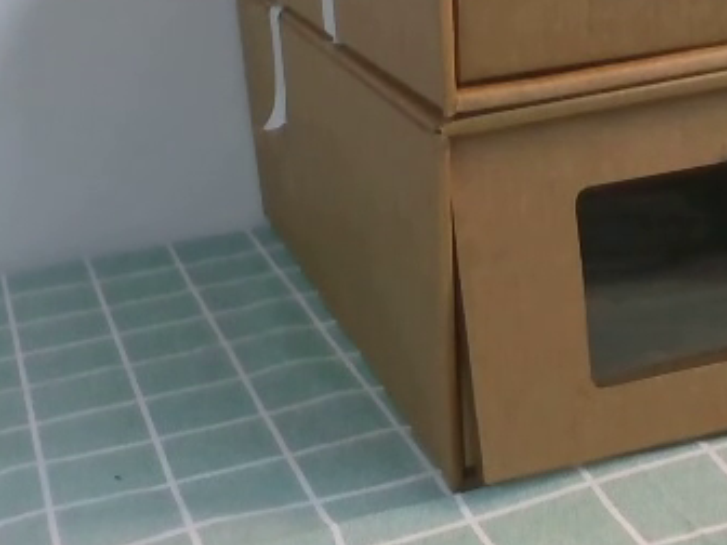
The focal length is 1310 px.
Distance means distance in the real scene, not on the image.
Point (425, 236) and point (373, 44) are 8.2 cm apart.
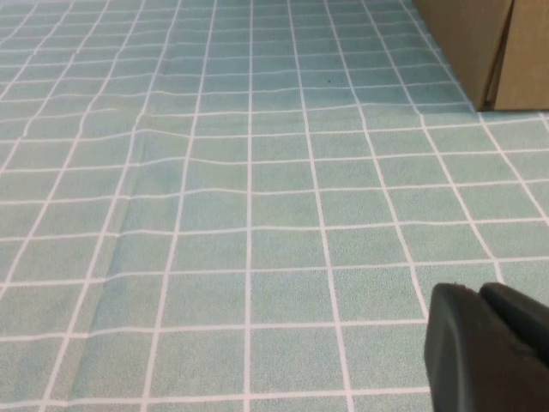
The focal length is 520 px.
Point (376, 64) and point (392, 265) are 27.0 cm apart.
